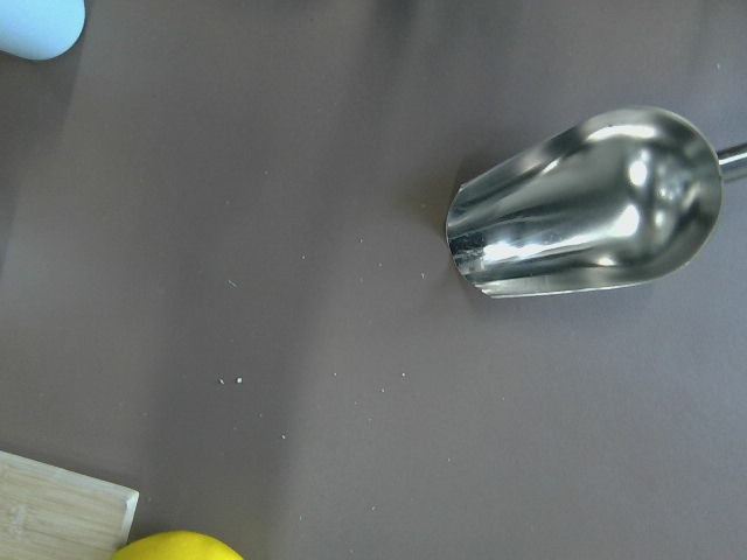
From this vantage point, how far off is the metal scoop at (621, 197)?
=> About 314 millimetres
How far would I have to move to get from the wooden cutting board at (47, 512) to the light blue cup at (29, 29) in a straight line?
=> About 283 millimetres
